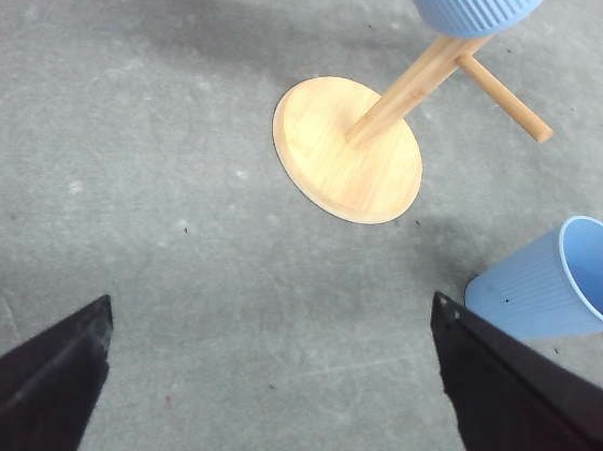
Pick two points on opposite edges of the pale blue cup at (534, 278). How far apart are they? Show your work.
Physical size: about 7.5 cm
Endpoints: (534, 241), (534, 337)
Size in the image = 337 - 241 = 96 px
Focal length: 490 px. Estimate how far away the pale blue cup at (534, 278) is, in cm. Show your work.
Depth = focal length * physical size / size in the image = 490 * 7.5 / 96 = 38.3 cm
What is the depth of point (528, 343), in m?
0.434
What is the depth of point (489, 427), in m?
0.098
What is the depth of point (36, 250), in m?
0.306
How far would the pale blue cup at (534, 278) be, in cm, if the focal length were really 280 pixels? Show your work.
Depth = focal length * physical size / size in the image = 280 * 7.5 / 96 = 21.9 cm
